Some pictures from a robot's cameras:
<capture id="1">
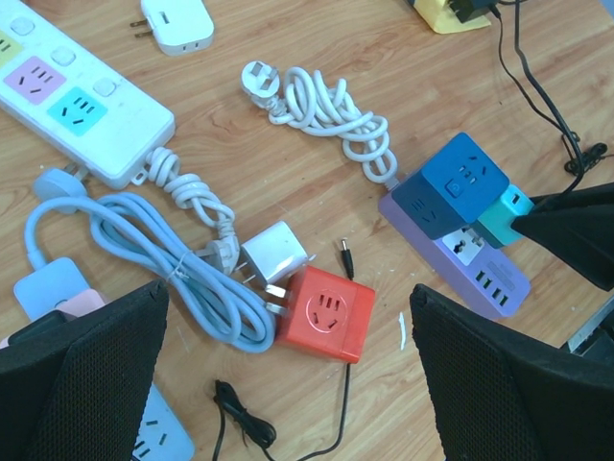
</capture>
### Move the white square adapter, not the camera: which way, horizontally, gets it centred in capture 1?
right

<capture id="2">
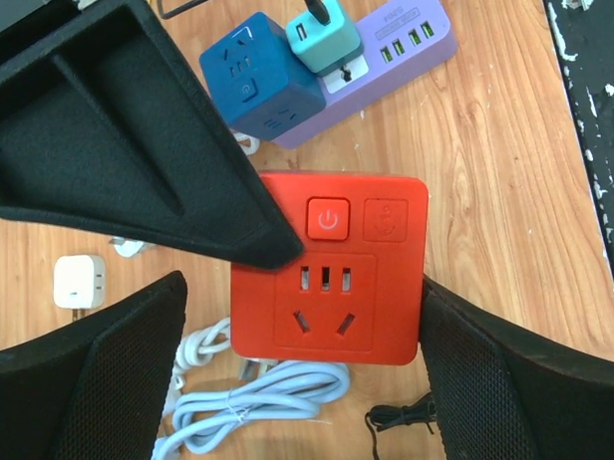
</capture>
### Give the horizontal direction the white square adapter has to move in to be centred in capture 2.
right

